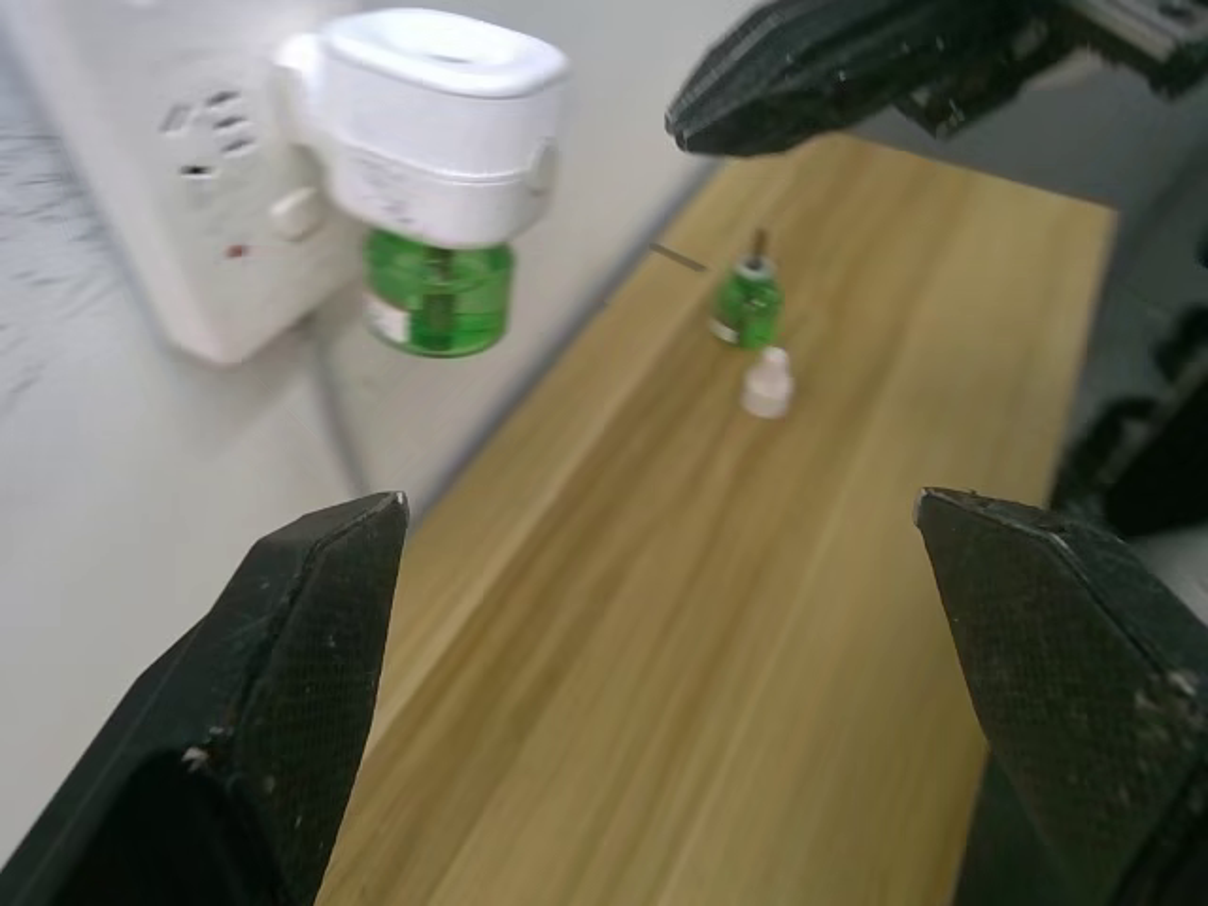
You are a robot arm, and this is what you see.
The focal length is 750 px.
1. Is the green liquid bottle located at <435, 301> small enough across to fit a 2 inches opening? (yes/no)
Yes.
